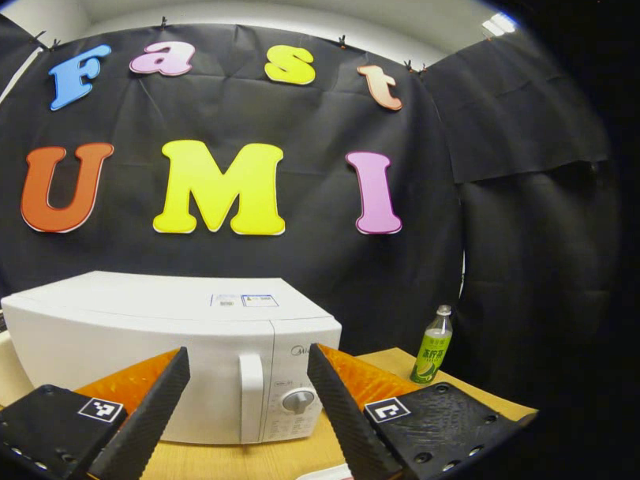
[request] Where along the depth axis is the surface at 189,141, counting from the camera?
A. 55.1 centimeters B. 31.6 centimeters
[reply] A
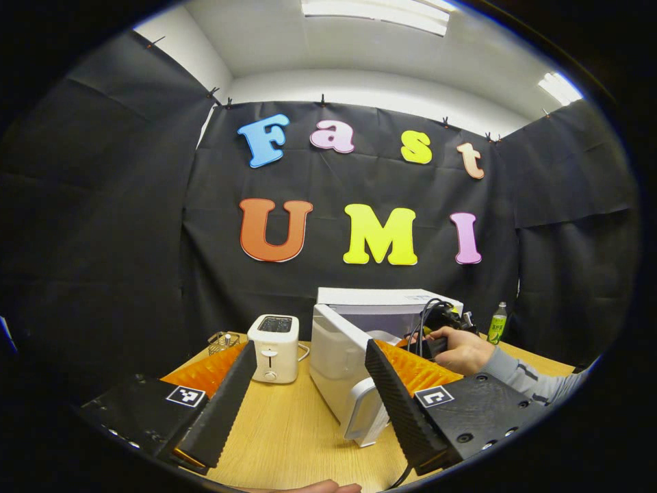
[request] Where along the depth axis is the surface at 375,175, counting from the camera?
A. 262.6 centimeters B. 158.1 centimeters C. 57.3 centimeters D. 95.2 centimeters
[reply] D
